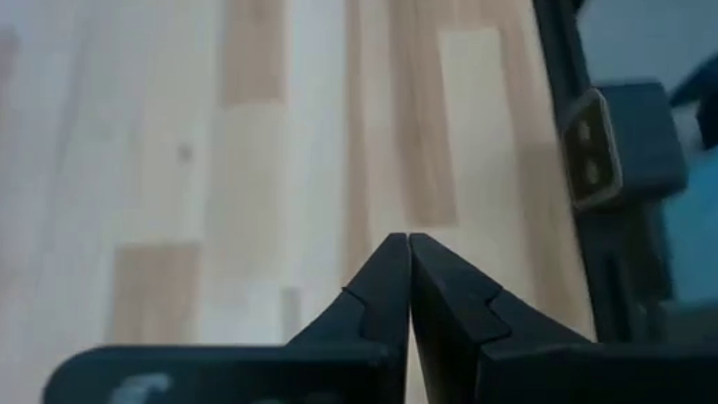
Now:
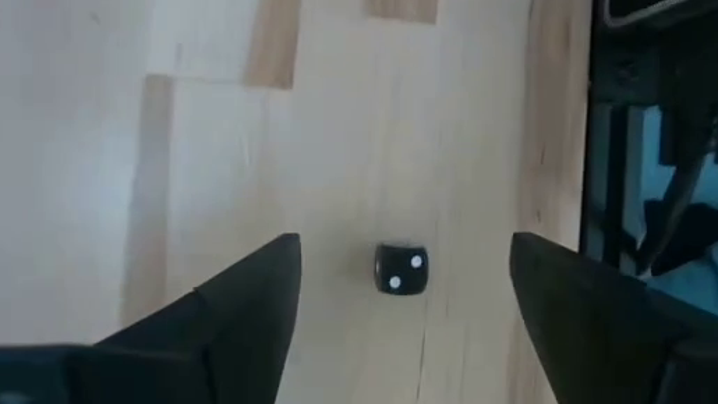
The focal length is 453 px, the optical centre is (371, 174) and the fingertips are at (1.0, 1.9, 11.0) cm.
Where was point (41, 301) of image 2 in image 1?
out of view
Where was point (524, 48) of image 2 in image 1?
[523, 227]
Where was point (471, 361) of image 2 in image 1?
out of view
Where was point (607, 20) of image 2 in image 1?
[574, 202]
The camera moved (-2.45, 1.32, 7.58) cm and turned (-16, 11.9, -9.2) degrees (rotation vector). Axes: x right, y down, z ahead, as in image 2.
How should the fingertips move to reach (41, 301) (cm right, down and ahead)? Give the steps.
Match in image 1: out of view, so can't triangulate
Estimated depth ≈ 12.7 cm
Right of the camera ≈ -9.4 cm
Down from the camera ≈ 3.6 cm
From the fingertips = (right, down, depth) - fingertips = (-9.4, 3.6, 12.7) - (1.0, 1.9, 11.0) = (-10.4, 1.7, 1.7) cm
Would the fingertips close on that exact spot? no
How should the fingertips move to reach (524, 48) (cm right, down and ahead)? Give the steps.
Match in image 1: (523, 227)
Lens distortion: small
Corrected for the turn = (523, 227) rotated by (16, -11.9, 9.2) degrees = (424, 116)
Parallax in x = 424 - 524 = -100 px
Pixels from centre = 424 - 371 = 53 px
Depth = (focal length × move right - pixels from centre × move ahead) / parallax = (453 × (-2.45) - 53 × 7.58) / (-100) = (-1109.85 - 401.74) / (-100) = -1511.59 / (-100) = 15.1 cm
Right of the camera = (x - centre x) × depth / focal length = (524 - 371) × 15.1 / 453 = 5.1 cm
Down from the camera = (y - centre y) × depth / focal length = (48 - 174) × 15.1 / 453 = -4.2 cm
From the fingertips = (right, down, depth) - fingertips = (5.1, -4.2, 15.1) - (1.0, 1.9, 11.0) = (4.1, -6.1, 4.1) cm
Would the fingertips close on that exact spot? no
